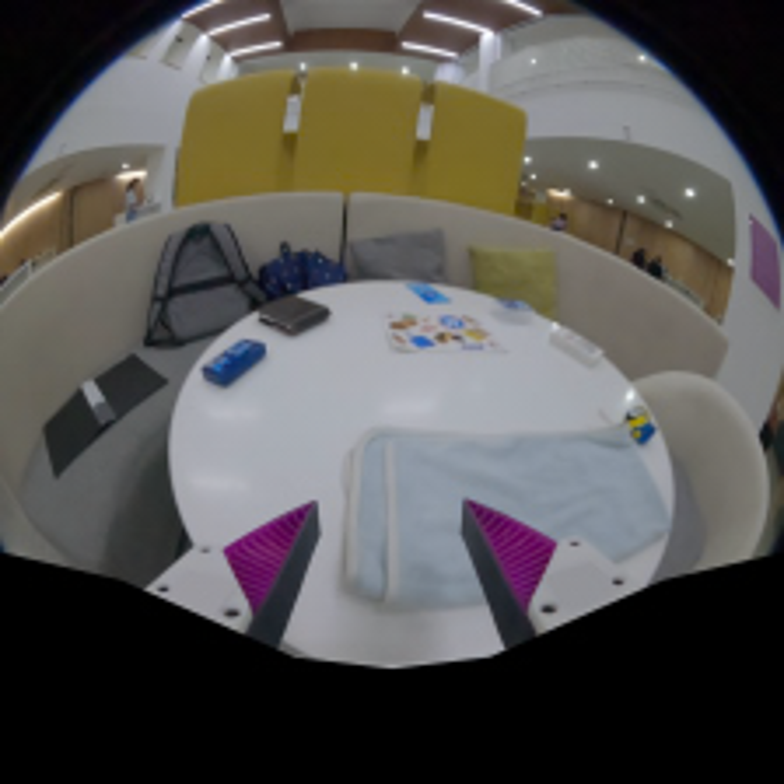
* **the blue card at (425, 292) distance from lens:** 726 mm.
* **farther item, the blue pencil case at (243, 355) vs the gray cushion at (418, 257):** The gray cushion.
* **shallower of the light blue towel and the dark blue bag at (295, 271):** The light blue towel.
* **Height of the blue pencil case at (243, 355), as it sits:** 24 mm.
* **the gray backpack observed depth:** 903 mm.
